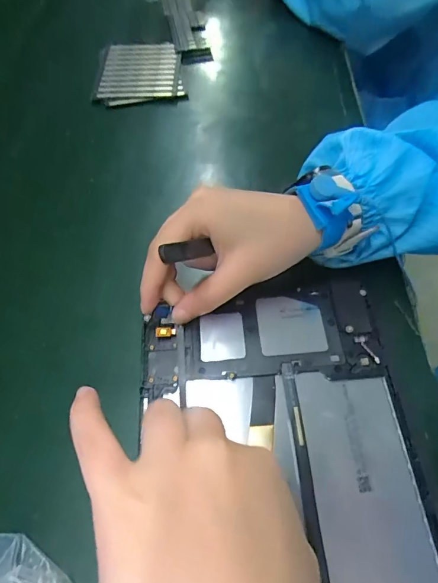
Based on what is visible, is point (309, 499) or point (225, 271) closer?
point (309, 499)

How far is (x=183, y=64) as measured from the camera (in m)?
0.447

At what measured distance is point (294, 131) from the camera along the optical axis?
0.405m

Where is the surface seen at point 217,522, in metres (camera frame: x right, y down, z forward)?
(0.000, 0.071, 0.121)

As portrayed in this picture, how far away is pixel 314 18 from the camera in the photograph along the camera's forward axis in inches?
17.87

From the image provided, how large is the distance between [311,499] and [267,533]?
0.288ft

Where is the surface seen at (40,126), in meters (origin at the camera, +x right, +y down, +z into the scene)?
(-0.179, -0.166, 0.398)

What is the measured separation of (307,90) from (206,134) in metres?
0.150

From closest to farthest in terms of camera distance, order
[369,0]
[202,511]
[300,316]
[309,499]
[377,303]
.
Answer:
[202,511], [309,499], [300,316], [377,303], [369,0]

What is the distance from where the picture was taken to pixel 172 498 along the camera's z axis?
0.412 ft

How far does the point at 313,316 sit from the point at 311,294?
1.6 centimetres

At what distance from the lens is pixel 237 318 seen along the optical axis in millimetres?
260

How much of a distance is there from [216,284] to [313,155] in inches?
5.14

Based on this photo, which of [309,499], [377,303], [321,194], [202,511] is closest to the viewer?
[202,511]

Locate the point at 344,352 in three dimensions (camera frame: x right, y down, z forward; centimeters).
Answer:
(7.7, 3.7, 24.2)

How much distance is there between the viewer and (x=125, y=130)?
39.9 centimetres

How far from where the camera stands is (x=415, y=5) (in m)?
0.410

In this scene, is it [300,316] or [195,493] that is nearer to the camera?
[195,493]

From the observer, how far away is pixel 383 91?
0.598m

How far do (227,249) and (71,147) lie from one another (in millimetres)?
245

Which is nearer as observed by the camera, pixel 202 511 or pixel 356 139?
pixel 202 511

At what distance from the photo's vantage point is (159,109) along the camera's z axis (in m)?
0.415

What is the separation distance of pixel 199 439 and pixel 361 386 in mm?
125
